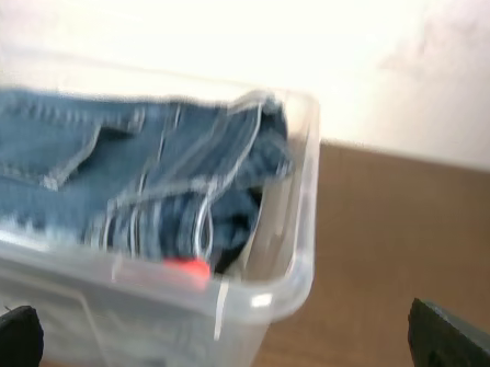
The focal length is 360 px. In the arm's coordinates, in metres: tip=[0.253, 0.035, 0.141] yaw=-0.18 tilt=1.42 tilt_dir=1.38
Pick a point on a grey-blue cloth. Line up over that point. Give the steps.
Grey-blue cloth: at (117, 174)
Going straight down, the gripper lands: below the image
Error right in the image ~ -0.060 m
Error up in the image ~ 0.144 m
Image right, in the arm's axes = (cos(yaw), sin(yaw)) = (cos(-0.18), sin(-0.18)) = (0.984, -0.179)
Image up, in the arm's axes = (-sin(yaw), cos(yaw)) = (0.179, 0.984)
Move = error right * image right + error up * image up = -0.060 * (0.984, -0.179) + 0.144 * (0.179, 0.984) = (-0.033, 0.152) m
New position = tip + move = (0.253, 0.035) + (-0.033, 0.152) = (0.220, 0.187) m
Distance to move = sqrt((-0.033)**2 + 0.152**2) = 0.156 m
Lined up before the move (within 0.02 m)? 0.156 >= 0.02, so no
